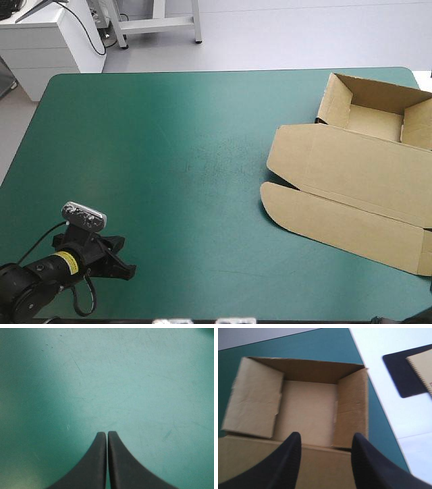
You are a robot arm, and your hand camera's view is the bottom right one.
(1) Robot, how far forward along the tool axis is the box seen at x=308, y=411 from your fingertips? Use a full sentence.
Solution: Depth-wise, along the approach, the box seen at x=308, y=411 lies in front of the fingers by 30.4 cm.
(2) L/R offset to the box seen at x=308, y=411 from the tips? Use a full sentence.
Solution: The TCP must translate sideways to align with the box seen at x=308, y=411, by 4.5 cm to the left.
